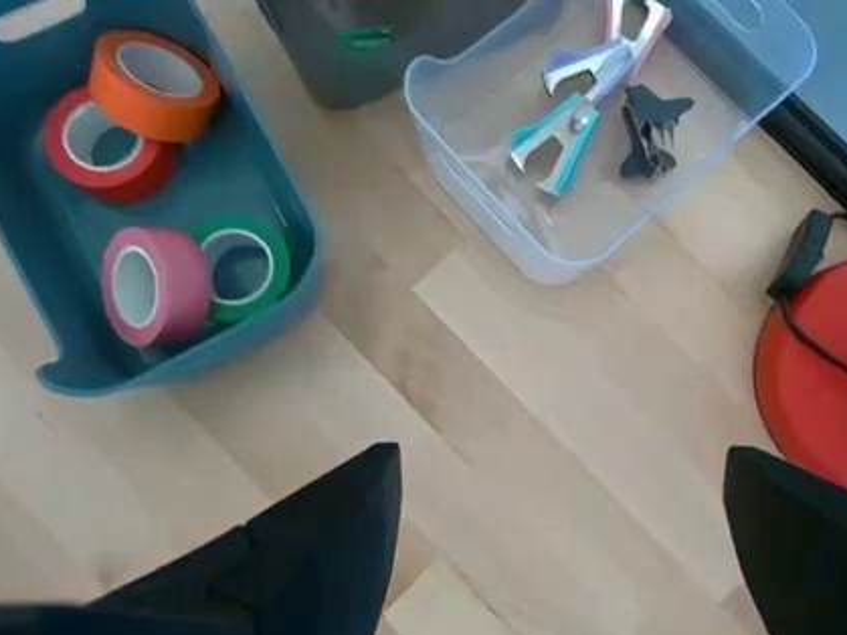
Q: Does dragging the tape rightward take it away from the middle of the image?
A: no
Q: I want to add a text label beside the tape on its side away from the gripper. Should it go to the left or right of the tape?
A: left
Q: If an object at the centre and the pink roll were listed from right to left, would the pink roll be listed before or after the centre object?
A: after
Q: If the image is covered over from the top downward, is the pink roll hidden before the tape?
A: no
